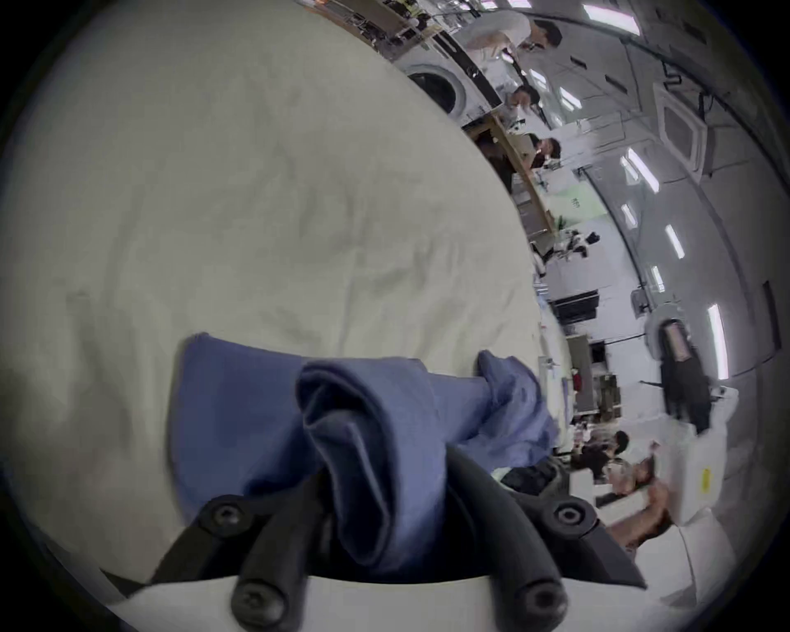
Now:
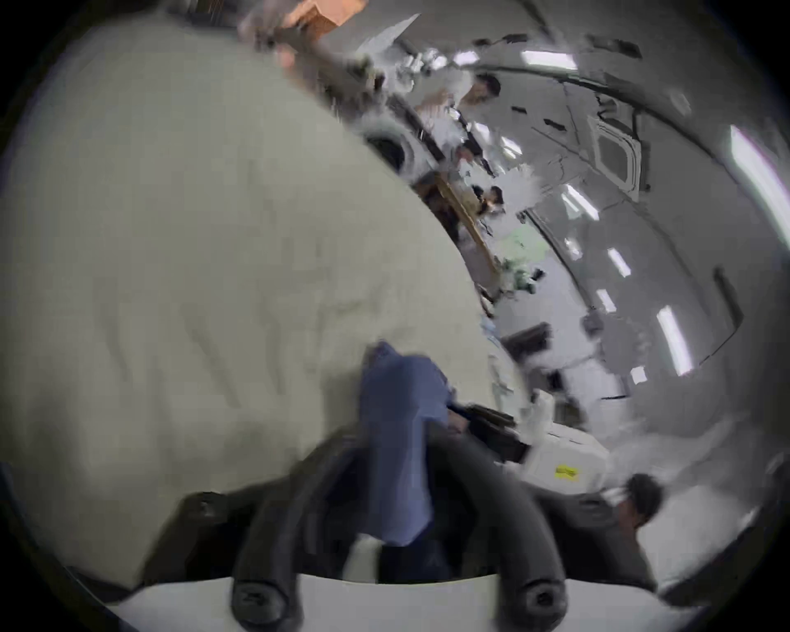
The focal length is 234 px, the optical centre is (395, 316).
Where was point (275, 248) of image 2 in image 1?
[276, 200]
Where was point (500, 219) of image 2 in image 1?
[556, 173]
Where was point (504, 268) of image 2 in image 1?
[557, 225]
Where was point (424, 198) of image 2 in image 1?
[477, 142]
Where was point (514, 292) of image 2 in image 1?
[566, 253]
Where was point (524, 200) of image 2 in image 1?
[582, 158]
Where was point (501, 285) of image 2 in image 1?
[554, 243]
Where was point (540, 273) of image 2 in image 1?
[594, 237]
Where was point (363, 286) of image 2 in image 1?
[402, 244]
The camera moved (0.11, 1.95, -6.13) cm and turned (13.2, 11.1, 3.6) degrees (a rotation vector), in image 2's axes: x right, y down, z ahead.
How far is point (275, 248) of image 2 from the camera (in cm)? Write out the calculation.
Match in image 1: (276, 200)
Lens distortion: too large to triangulate
Depth ≈ 18.3 cm
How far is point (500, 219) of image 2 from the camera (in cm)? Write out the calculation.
Match in image 1: (556, 173)
Lens distortion: too large to triangulate
Depth ≈ 644.1 cm
